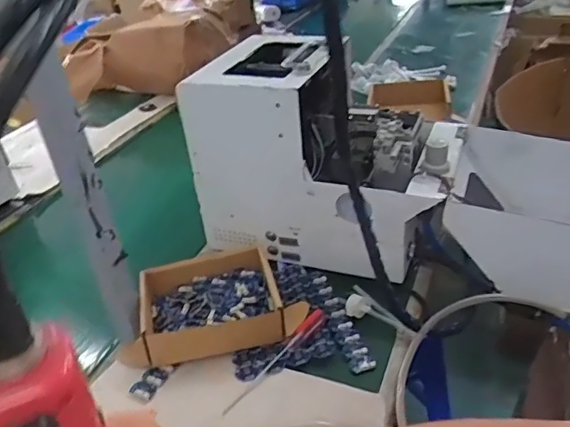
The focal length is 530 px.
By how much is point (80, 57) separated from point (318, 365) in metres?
1.085

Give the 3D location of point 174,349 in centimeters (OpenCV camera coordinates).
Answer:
(-12.7, 15.7, 61.6)

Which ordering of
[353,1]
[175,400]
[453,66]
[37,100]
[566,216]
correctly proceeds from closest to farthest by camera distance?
[37,100] → [175,400] → [566,216] → [453,66] → [353,1]

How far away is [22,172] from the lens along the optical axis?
3.511ft

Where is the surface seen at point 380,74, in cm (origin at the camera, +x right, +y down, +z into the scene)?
(25.1, -36.7, 140.9)

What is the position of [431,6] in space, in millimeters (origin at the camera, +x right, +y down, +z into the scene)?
(688, -972, 2512)

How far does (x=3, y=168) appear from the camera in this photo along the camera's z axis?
99.0 centimetres

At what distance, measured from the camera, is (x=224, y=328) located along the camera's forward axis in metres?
0.624

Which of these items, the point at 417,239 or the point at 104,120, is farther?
the point at 104,120

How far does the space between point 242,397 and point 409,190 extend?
31.4 cm

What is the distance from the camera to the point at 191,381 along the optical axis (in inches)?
23.98

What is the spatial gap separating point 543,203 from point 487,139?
13.6cm

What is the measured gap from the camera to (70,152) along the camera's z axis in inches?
21.20

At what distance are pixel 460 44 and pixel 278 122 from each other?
1566mm

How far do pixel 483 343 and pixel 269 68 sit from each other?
3.655ft

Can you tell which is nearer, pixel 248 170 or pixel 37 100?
pixel 37 100

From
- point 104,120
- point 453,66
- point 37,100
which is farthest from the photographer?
point 453,66

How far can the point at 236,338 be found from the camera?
0.632 metres

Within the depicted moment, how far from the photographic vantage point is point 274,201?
714 mm

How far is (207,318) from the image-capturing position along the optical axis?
2.111ft

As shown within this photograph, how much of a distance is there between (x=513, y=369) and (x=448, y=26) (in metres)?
1.414

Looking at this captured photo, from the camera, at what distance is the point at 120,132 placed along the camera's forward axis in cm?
125.1

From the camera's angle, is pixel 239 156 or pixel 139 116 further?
pixel 139 116
